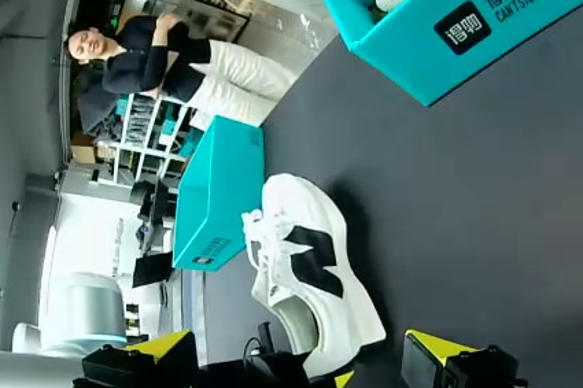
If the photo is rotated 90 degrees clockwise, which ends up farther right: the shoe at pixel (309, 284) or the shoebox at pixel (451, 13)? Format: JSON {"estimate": "the shoebox"}
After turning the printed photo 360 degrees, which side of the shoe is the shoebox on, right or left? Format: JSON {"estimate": "right"}
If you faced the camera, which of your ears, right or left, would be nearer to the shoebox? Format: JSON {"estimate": "left"}
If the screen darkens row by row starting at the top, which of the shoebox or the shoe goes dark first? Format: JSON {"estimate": "the shoebox"}
